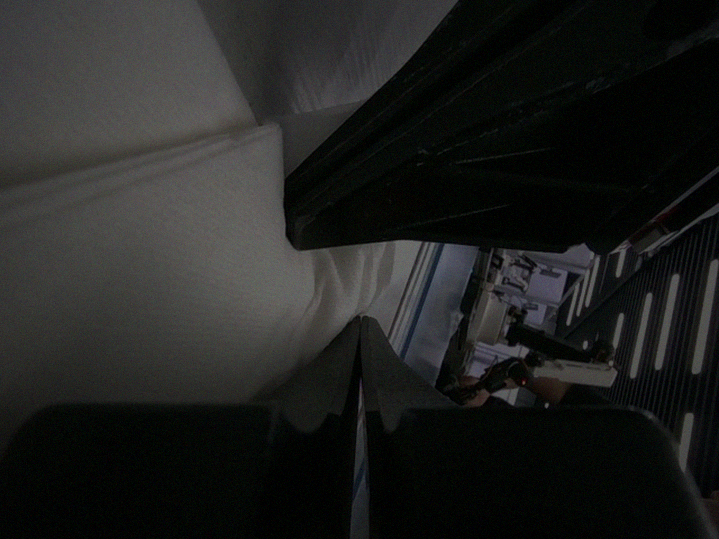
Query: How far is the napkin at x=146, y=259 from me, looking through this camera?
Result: approx. 73mm
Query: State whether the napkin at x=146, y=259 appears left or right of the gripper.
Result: left
